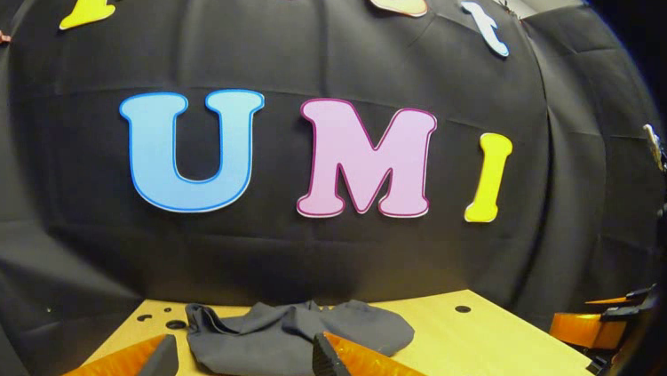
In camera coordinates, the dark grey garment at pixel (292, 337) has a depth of 56.3 centimetres.
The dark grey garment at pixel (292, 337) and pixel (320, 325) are 7.7 centimetres apart.
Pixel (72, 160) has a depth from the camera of 49.3 centimetres.
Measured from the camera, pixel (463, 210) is 77.7 centimetres away.
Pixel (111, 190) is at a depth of 53.9 centimetres.
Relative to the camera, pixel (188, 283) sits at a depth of 66.1 centimetres.
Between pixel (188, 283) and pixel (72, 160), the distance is 50.6 centimetres.
